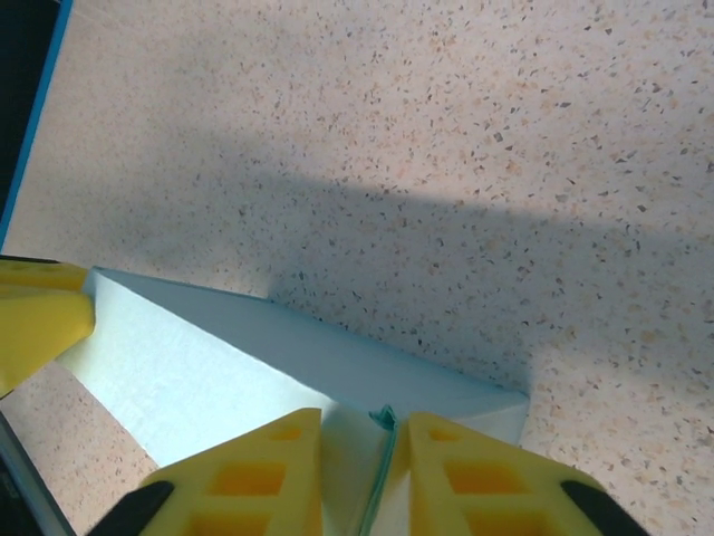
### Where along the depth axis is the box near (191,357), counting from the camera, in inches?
5.0 in

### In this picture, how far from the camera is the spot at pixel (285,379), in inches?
4.1 in

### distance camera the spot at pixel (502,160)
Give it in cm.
18.8 cm

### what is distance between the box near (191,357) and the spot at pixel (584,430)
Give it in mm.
136 mm

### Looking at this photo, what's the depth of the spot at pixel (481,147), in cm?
19.4 cm

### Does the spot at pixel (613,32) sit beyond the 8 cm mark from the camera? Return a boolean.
true

